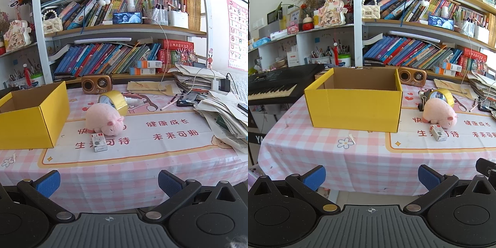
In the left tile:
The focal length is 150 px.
Query: Quick one: is the small white carton at (99, 142) under 5.7 centimetres wide?
A: No
B: Yes
Result: B
Query: How far off is the pink plush pig at (104, 119) from whoever took this picture?
A: 17 centimetres
B: 36 centimetres
Result: B
Query: Test: the pink plush pig at (104, 119) width greater than 6 centimetres?
A: No
B: Yes
Result: B
Query: how far away is the yellow box at (25, 119) from the camera in this shot
A: 32 centimetres
B: 22 centimetres
C: 69 centimetres
D: 47 centimetres
Result: A
Query: Which has more distance from the camera: the brown radio at (96, 84) or the bookshelf at (114, 57)?
A: the bookshelf
B: the brown radio
Result: A
